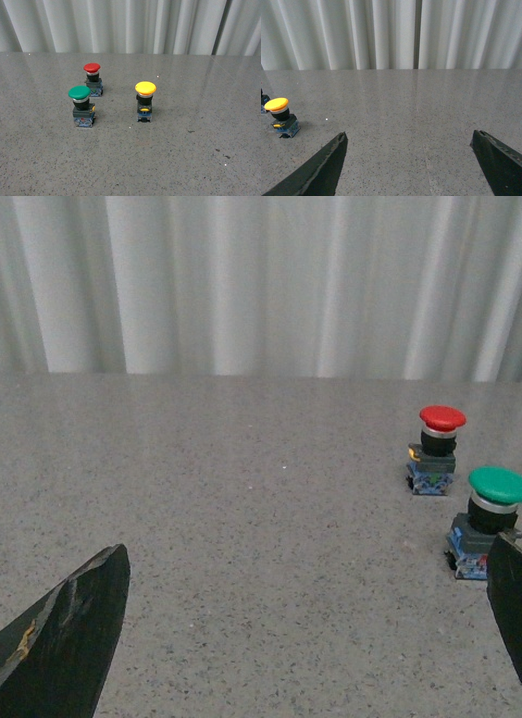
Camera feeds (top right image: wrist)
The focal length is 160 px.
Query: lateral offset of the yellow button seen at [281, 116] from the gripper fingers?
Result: left 8.6 inches
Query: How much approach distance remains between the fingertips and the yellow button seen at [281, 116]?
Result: about 6.8 inches
